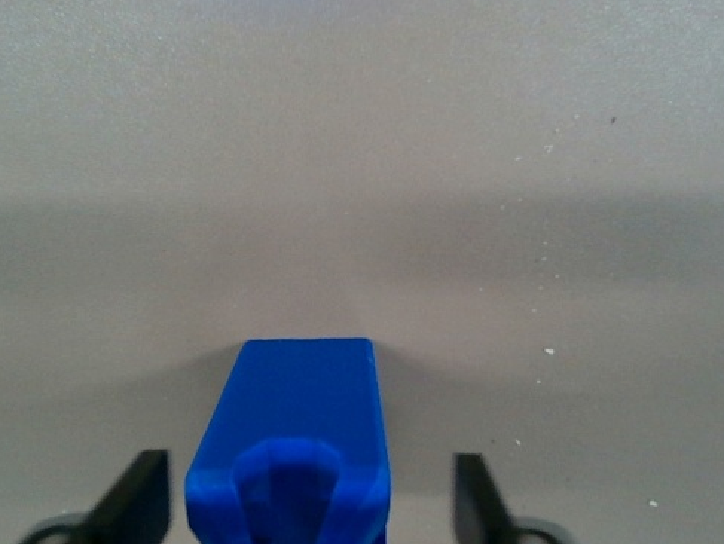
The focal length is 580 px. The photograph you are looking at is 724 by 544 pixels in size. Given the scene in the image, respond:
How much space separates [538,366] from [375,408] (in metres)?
0.08

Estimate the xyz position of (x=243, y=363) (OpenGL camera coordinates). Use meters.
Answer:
(-0.038, -0.029, -0.182)

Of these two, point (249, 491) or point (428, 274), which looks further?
point (428, 274)

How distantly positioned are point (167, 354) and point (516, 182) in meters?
0.13

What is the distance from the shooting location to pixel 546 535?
3.98 inches

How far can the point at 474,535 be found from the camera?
0.388 ft

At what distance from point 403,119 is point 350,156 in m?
0.02

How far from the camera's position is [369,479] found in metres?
0.13

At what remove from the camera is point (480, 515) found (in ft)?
0.37

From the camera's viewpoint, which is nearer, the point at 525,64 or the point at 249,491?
the point at 249,491

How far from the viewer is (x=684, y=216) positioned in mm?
195

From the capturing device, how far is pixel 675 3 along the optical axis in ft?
0.58

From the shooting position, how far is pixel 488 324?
7.95 inches

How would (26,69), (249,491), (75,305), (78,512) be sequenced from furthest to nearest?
(78,512) → (75,305) → (26,69) → (249,491)

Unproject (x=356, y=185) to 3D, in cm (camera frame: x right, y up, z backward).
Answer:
(-0.2, 2.8, -18.7)

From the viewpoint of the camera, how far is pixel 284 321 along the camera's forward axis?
198 mm

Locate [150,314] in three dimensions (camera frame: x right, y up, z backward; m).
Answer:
(-0.072, -0.014, -0.195)

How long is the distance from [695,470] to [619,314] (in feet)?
0.25

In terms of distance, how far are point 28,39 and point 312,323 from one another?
125mm

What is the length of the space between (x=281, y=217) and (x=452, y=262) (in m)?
0.06

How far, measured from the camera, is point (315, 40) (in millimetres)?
174

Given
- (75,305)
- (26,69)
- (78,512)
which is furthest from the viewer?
(78,512)
